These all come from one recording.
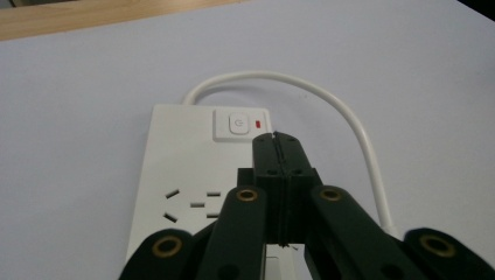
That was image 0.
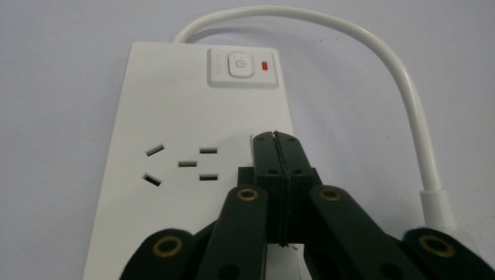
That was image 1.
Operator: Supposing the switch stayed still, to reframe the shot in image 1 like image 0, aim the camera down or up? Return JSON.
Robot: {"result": "up"}
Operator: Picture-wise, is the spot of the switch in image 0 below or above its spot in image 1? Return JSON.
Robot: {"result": "below"}
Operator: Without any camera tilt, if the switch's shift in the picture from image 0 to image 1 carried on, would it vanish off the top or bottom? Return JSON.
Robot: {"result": "top"}
